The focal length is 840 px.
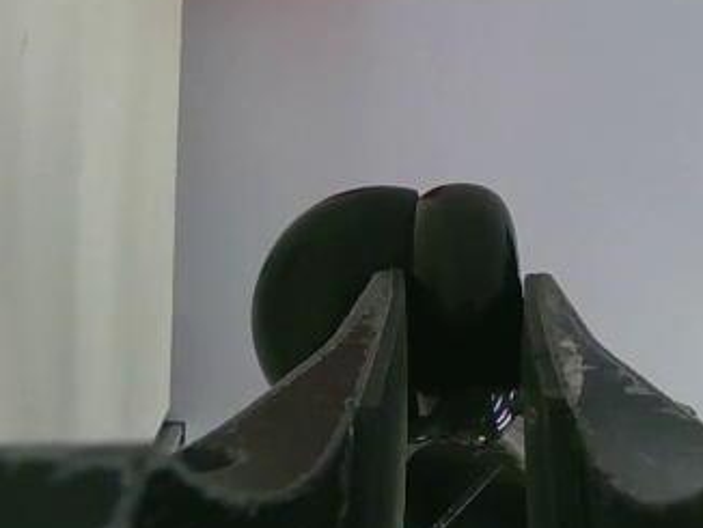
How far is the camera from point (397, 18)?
30.19 inches

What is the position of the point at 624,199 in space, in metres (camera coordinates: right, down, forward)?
(0.273, -0.064, 0.815)

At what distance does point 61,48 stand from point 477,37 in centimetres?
45.9

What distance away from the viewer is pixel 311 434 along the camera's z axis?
8.3 centimetres

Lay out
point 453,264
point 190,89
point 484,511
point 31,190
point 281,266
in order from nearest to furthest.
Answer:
point 453,264 < point 281,266 < point 484,511 < point 31,190 < point 190,89

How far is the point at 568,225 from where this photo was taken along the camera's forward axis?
81.9 cm

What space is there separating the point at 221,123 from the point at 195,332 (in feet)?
0.655

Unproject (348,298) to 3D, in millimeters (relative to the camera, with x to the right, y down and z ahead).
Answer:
(0, 6, 161)

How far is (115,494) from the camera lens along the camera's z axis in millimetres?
35

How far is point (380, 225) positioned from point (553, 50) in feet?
2.203

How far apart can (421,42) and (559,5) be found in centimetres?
13.8

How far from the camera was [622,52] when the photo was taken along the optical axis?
0.779 m

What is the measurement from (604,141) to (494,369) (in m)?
0.711

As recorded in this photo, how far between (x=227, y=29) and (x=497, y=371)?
679 mm

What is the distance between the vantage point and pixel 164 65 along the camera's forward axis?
2.141 feet

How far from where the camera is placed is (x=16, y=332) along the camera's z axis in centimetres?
38.2

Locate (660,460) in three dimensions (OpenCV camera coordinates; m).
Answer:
(0.026, 0.017, 0.070)

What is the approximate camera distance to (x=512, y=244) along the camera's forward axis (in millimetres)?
144

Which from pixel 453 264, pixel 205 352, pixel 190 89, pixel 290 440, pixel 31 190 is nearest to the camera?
pixel 290 440

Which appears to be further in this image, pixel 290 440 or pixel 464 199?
pixel 464 199

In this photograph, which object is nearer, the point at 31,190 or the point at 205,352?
the point at 31,190

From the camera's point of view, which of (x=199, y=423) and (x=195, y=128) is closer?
(x=195, y=128)

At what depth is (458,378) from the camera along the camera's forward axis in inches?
5.55
